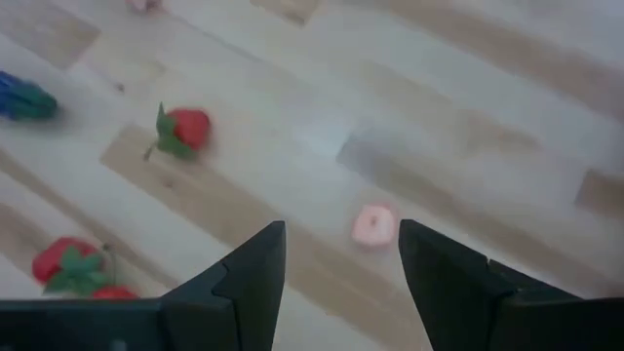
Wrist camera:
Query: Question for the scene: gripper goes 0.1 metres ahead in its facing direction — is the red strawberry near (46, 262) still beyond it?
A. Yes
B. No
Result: B.
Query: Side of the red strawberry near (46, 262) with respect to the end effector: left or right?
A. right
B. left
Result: B.
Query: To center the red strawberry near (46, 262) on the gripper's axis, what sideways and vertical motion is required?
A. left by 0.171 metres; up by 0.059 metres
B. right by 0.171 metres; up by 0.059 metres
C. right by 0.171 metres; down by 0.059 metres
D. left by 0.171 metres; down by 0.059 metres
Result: D.
